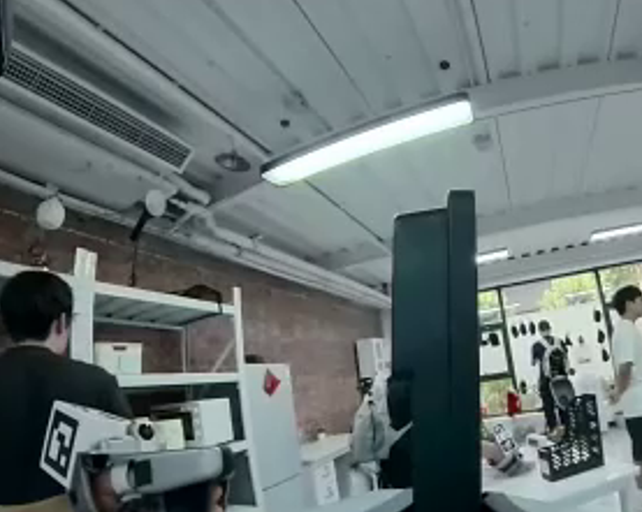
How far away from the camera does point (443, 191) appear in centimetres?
312.4

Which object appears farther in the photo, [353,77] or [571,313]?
[571,313]

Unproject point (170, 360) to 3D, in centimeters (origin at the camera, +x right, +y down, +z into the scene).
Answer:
(-115.3, 72.4, 264.2)

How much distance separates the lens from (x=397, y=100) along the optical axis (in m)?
2.108

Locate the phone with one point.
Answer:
[439, 441]

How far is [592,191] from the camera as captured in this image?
2899mm

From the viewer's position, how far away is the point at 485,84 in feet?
6.121

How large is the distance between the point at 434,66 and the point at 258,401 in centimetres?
233.6

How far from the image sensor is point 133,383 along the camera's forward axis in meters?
1.679

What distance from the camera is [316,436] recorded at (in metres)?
3.725

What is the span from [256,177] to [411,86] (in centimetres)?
121.5

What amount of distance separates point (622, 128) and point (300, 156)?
2360mm

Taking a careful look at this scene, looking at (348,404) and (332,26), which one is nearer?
(332,26)

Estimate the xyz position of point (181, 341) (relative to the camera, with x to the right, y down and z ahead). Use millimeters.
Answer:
(-1065, 602, 2695)

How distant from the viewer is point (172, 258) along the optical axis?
9.864 ft

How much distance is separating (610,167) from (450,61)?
2031mm

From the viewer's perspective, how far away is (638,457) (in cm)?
146.1

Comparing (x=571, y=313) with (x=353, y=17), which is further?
(x=571, y=313)
